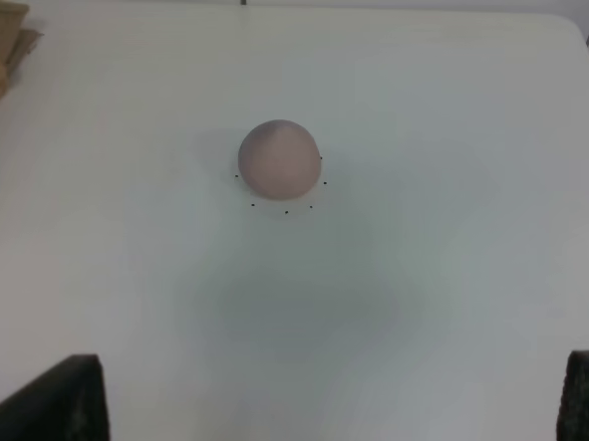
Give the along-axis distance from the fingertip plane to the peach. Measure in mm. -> 360 mm
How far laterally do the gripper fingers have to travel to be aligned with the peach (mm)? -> 18 mm left
